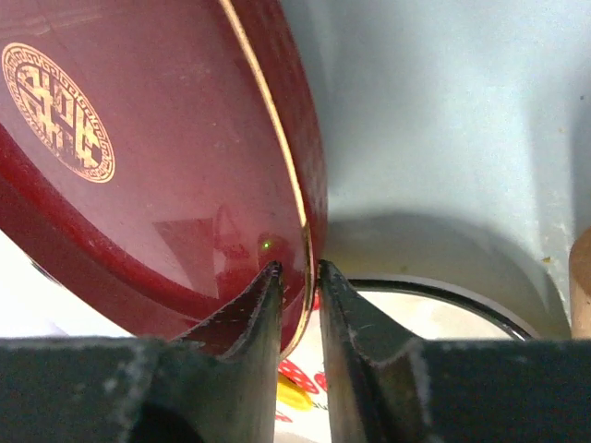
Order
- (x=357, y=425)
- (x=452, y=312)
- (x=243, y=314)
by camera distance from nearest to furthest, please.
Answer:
(x=357, y=425) < (x=243, y=314) < (x=452, y=312)

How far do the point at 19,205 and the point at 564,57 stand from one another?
0.971 ft

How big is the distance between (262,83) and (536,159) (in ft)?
0.25

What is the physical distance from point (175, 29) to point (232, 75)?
0.02m

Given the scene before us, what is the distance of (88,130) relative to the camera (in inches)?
7.72

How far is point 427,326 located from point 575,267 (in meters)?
0.09

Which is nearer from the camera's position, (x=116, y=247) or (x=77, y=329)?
(x=116, y=247)

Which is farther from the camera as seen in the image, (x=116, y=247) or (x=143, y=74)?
(x=116, y=247)

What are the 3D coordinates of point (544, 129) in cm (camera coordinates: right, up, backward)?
(6.3, 2.3, -10.0)

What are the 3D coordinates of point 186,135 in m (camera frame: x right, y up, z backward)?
(-0.045, 0.035, -0.162)

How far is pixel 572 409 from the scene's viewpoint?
0.100 ft

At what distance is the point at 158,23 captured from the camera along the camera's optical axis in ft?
0.43

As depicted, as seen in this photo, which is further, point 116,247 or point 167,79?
point 116,247

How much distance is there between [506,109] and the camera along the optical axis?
0.332 ft

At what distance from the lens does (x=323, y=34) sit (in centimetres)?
11.3

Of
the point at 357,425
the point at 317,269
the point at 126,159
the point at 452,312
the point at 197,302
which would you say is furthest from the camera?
the point at 197,302

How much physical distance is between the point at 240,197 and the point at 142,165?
5.8 cm

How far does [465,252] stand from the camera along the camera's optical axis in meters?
0.14

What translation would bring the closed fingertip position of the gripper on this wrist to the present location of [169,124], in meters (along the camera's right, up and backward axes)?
(-0.053, 0.058, -0.013)

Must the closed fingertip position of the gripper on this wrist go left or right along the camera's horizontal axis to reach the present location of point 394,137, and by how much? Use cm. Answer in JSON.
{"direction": "right", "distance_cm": 2.9}

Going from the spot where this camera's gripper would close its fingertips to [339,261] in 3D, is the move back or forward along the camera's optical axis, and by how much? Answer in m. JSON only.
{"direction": "forward", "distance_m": 0.030}

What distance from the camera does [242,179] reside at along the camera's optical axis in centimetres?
16.3

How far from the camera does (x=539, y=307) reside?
0.14 meters

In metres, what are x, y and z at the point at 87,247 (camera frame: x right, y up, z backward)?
(-0.144, -0.018, -0.276)

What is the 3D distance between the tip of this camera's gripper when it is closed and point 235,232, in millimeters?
53

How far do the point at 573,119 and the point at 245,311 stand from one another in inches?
3.63

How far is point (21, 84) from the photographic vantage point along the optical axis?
0.650 ft
